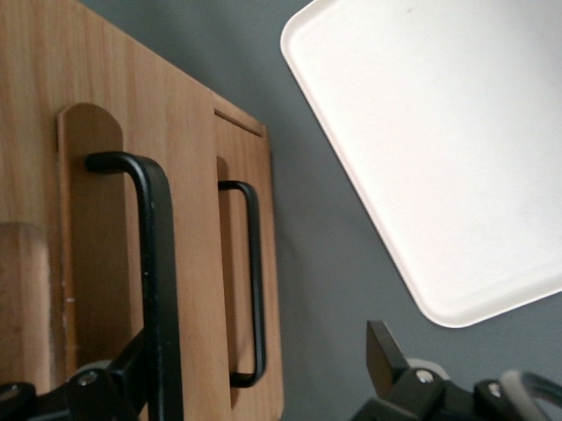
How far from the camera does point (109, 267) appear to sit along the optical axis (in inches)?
6.25

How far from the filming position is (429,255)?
0.352m

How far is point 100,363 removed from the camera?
0.112 meters

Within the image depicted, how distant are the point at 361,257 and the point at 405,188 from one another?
8.9cm

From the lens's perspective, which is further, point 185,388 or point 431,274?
point 431,274

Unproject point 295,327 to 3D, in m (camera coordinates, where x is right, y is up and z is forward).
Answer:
(0.012, -0.140, 0.404)

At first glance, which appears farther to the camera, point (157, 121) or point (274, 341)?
point (274, 341)

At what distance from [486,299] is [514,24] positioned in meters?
0.271

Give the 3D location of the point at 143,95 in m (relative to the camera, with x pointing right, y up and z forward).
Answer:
(-0.085, 0.070, 0.202)

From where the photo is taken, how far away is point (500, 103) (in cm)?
33.1

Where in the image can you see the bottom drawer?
[270,333]

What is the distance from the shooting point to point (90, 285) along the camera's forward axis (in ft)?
0.489

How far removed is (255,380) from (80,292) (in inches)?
6.96

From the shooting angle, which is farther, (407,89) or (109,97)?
(407,89)

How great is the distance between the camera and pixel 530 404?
83mm

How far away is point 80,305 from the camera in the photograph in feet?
0.470

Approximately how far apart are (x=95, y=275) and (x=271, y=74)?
330 millimetres

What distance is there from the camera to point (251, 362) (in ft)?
1.008
